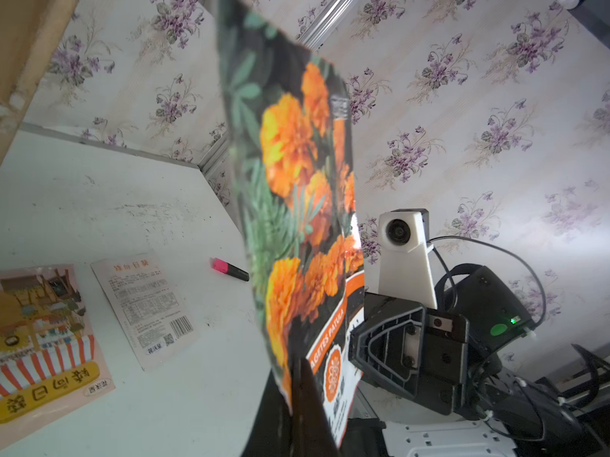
Operator: is the pink marker seen at (230, 268) behind the orange-striped packet seen at (25, 336) depth-wise
True or false?
Robot: True
Operator: How much farther off is the white printed packet seen at (148, 309) than the bag seen at (298, 178)?
Robot: Around 324 millimetres
Operator: Say how far the pink marker seen at (230, 268) is from the bag seen at (298, 178).
Robot: Around 567 millimetres
